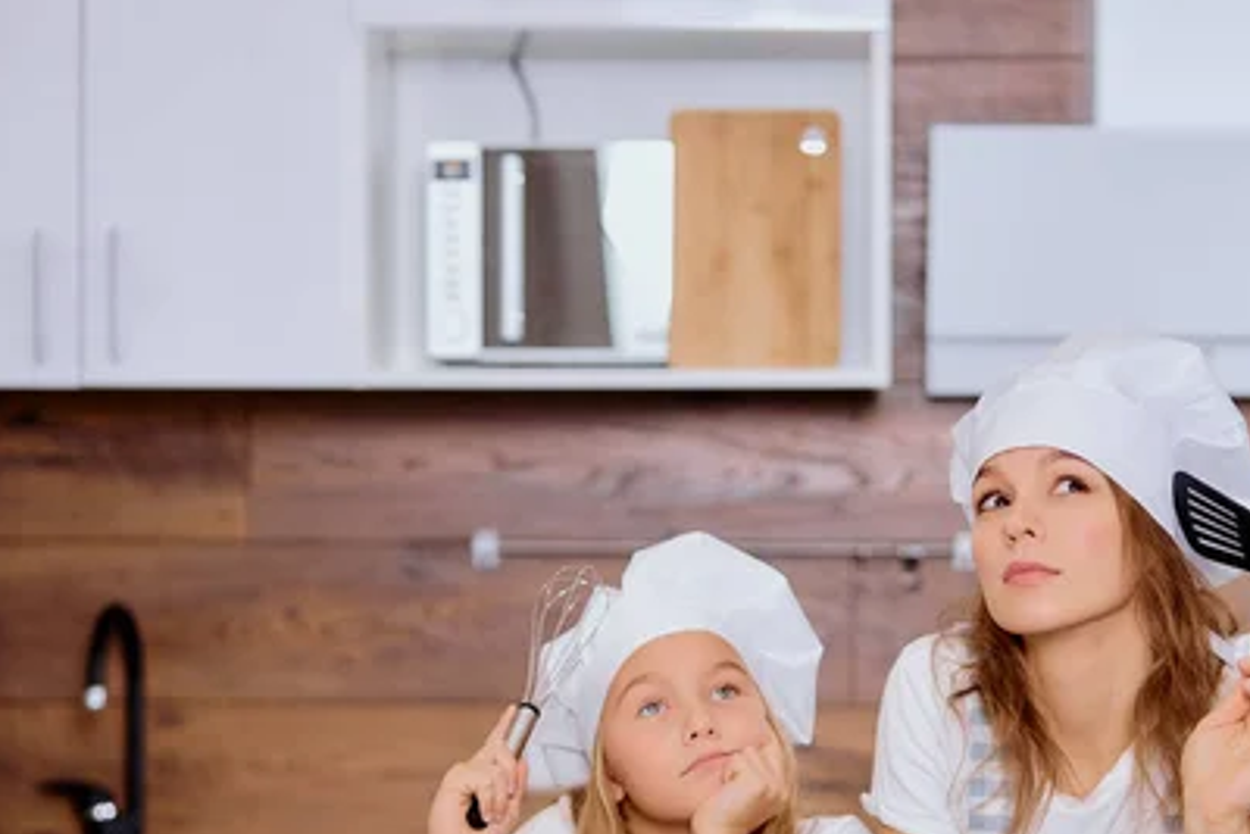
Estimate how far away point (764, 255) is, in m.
3.00
